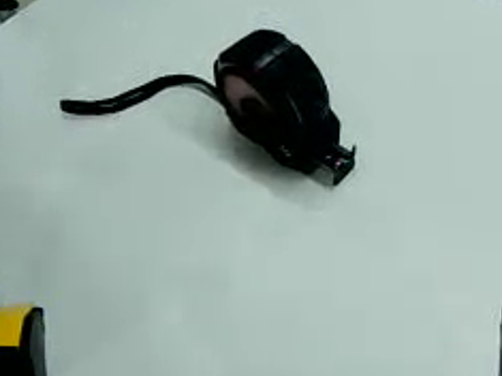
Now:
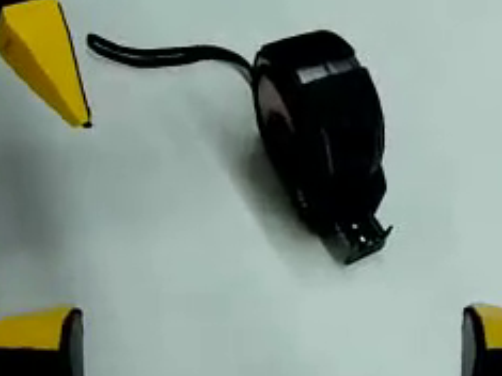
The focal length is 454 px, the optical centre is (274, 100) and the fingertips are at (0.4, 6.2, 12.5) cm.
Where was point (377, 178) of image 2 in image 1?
[329, 119]
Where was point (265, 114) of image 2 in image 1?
[236, 103]
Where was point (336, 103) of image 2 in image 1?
[287, 74]
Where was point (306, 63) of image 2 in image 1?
[257, 54]
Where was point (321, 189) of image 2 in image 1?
[296, 139]
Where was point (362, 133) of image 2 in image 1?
[311, 89]
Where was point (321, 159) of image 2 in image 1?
[292, 115]
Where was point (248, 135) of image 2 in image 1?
[223, 126]
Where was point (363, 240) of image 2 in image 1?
[339, 164]
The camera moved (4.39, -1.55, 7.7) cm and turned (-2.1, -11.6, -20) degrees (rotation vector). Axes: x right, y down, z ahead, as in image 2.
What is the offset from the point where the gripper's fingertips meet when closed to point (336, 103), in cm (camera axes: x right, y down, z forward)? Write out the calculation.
In image 1: (287, 74)
Lens distortion: small
With the camera's turn undone = (287, 74) rotated by (2.1, 11.6, 20) degrees = (391, 79)
Disparity in x = 391 − 336 = 55 px
Pixels from centre = 391 − 274 = 117 px
Depth = (focal length × move right − pixels from centre × move ahead) / disparity = (454 × 4.39 − 117 × 7.7) / 55 = (1993.06 − 900.9) / 55 = 1092.16 / 55 = 19.9 cm
Right of the camera = (x − centre x) × depth / focal length = (336 − 274) × 19.9 / 454 = 2.7 cm
Down from the camera = (y − centre y) × depth / focal length = (103 − 100) × 19.9 / 454 = 0.1 cm
From the fingertips = (right, down, depth) − fingertips = (2.7, 0.1, 19.9) − (0.4, 6.2, 12.5) = (2.3, -6.1, 7.4) cm
Between the fingers? no
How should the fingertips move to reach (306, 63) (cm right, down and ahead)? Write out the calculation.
In image 1: (257, 54)
Lens distortion: small
With the camera's turn undone = (257, 54) rotated by (2.1, 11.6, 20) degrees = (368, 50)
Disparity in x = 368 − 306 = 62 px
Pixels from centre = 368 − 274 = 94 px
Depth = (focal length × move right − pixels from centre × move ahead) / disparity = (454 × 4.39 − 94 × 7.7) / 62 = (1993.06 − 723.8) / 62 = 1269.26 / 62 = 20.5 cm
Right of the camera = (x − centre x) × depth / focal length = (306 − 274) × 20.5 / 454 = 1.4 cm
Down from the camera = (y − centre y) × depth / focal length = (63 − 100) × 20.5 / 454 = -1.7 cm
From the fingertips = (right, down, depth) − fingertips = (1.4, -1.7, 20.5) − (0.4, 6.2, 12.5) = (1.0, -7.9, 8.0) cm
Between the fingers? no
